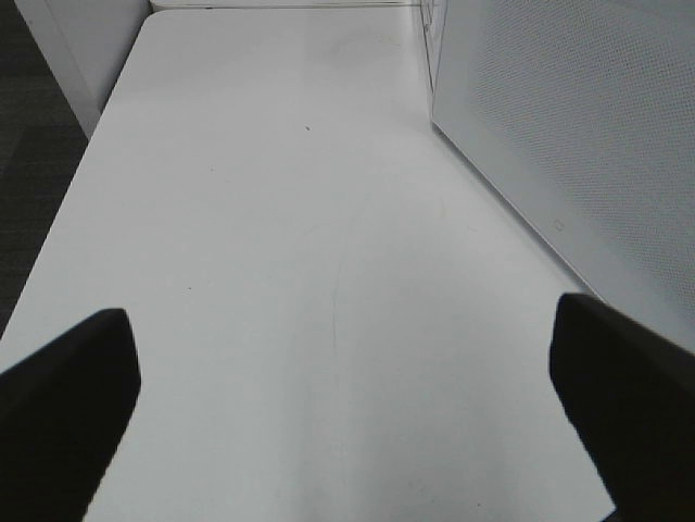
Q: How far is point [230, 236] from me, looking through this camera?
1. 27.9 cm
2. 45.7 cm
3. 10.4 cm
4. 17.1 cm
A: 2
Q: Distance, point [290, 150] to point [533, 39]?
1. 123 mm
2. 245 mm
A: 2
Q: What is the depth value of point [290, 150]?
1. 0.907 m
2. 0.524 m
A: 2
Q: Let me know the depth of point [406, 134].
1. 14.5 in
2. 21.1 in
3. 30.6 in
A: 2
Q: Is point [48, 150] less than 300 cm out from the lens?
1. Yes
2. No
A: 1
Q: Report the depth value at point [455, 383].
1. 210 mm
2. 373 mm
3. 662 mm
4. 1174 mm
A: 2
